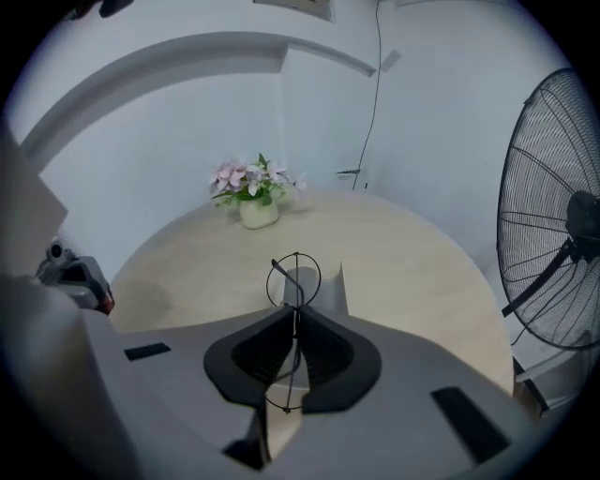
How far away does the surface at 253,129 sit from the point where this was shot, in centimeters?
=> 66.3cm.
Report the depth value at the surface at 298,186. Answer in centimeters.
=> 29.2cm.
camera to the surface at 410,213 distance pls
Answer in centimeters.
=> 42.3cm.
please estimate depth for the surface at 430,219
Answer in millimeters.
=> 857mm.
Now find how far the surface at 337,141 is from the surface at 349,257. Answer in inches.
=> 37.3in.
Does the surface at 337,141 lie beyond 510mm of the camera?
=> Yep.
